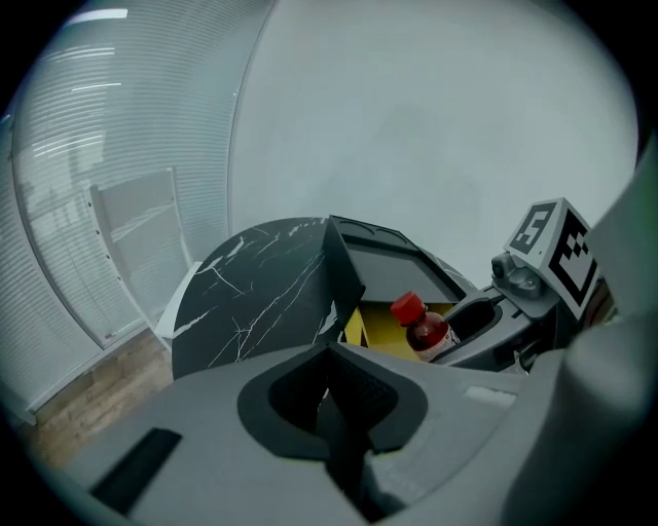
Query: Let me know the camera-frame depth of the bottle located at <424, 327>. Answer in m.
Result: 0.125 meters
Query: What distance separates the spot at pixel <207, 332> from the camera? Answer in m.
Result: 0.145 meters
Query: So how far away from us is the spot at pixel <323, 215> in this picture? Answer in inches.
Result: 33.1 inches
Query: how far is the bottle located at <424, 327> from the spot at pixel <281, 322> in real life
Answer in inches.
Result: 6.4 inches
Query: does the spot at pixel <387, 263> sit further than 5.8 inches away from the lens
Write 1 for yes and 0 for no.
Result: 1
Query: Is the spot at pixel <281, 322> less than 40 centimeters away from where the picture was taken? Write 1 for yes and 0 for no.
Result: 1
